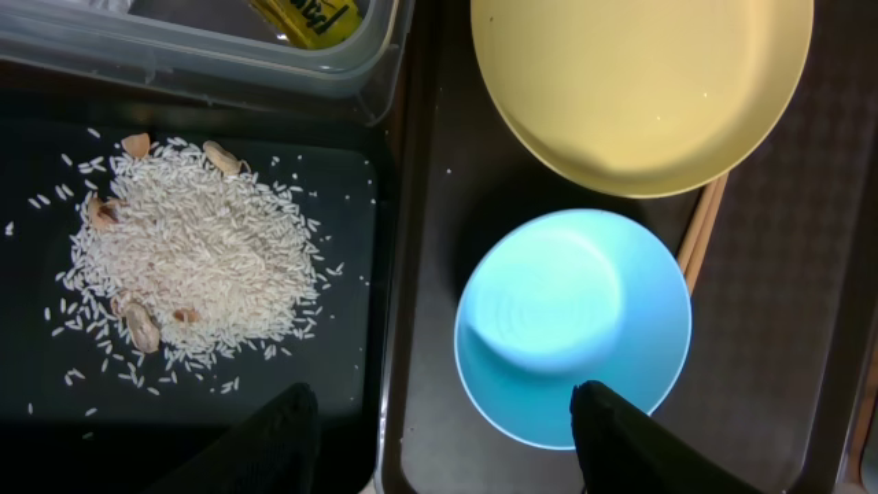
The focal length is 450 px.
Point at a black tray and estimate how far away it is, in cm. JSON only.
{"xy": [154, 430], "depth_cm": 24.1}
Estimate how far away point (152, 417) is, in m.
0.240
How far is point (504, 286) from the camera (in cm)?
25.2
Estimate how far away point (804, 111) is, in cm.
26.4
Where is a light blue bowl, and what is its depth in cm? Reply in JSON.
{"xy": [574, 310], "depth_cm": 26.0}
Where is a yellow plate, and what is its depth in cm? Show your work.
Position in the image: (641, 87)
Edge pixels: (493, 98), (789, 98)
Size in pixels = 789 − 493 = 296 px
Actual size ≈ 16.2 cm
Depth = focal length × actual size / size in pixels = 450 × 16.2 / 296 = 24.6 cm
